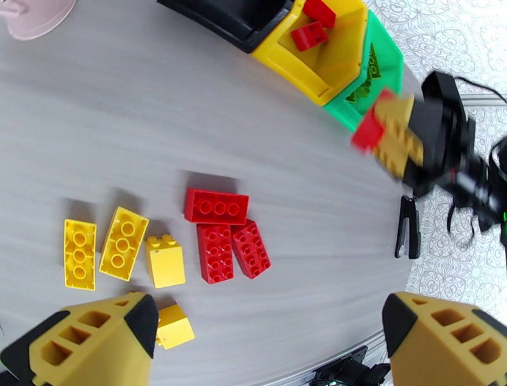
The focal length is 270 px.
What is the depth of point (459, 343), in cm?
4.6
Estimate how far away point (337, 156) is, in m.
0.406
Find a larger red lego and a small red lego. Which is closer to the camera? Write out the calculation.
Larger red lego: at (206, 207), depth ~ 25.9 cm
Small red lego: at (249, 248), depth ~ 29.1 cm
Comparison: 25.9 < 29.1
Answer: larger red lego
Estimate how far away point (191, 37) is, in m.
0.249
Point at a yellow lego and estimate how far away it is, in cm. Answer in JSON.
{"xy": [127, 228], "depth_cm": 21.5}
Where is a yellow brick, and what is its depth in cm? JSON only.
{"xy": [164, 252], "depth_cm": 22.3}
